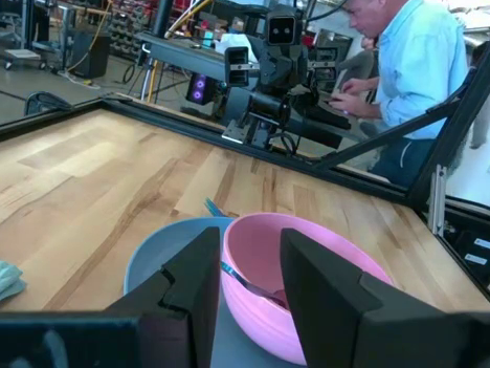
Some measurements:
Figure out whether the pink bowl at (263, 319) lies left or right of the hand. Right, as far as I can tell.
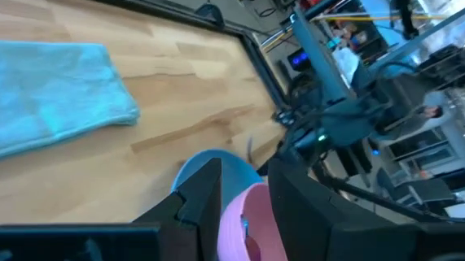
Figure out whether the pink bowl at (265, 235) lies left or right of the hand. Right, as far as I can tell.
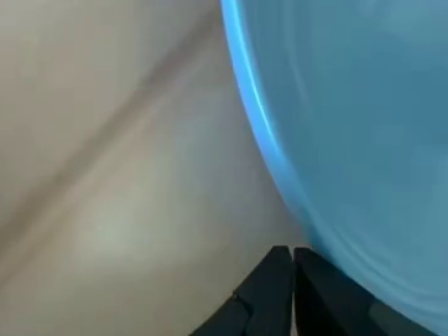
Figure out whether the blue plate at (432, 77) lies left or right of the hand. Right, as far as I can tell.
